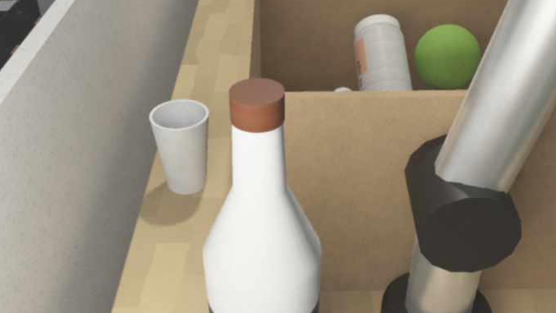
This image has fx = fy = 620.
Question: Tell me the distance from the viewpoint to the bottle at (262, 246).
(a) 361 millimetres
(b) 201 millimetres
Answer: (a)

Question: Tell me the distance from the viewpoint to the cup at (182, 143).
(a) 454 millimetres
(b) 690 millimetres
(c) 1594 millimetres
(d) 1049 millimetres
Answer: (b)

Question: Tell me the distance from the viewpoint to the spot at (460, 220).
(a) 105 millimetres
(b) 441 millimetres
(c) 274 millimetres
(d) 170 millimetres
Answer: (b)

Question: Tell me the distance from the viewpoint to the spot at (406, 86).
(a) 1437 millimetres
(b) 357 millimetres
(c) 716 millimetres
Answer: (c)

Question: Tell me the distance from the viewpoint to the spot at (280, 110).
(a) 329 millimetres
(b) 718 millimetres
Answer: (a)

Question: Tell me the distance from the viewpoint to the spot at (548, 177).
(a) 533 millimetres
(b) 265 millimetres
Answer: (a)

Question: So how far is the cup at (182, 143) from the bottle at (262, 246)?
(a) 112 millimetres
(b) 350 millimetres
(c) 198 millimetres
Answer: (b)

